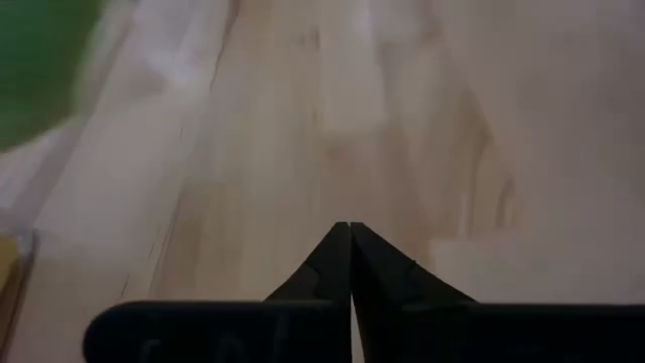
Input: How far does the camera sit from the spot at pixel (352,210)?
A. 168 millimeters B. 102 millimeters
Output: A
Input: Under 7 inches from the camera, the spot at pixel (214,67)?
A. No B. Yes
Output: A
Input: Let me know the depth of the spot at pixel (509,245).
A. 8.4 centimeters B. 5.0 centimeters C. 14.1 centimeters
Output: C
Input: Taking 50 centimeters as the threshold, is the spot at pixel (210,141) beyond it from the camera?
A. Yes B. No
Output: B
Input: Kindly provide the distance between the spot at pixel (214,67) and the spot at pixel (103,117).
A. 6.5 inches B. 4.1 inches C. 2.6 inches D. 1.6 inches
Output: B
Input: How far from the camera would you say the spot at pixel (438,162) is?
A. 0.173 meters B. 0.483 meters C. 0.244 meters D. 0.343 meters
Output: A
